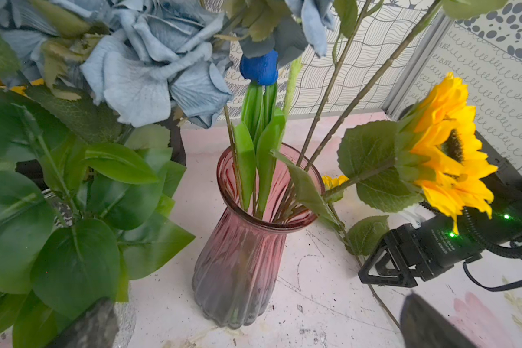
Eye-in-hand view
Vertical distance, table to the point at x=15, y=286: 0.218 meters
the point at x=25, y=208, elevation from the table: 0.255 meters
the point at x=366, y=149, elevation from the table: 0.267 meters
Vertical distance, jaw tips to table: 0.299 meters
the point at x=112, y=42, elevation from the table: 0.310 meters
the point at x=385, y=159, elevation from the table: 0.274 meters
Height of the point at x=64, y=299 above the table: 0.221 meters
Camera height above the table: 0.397 meters
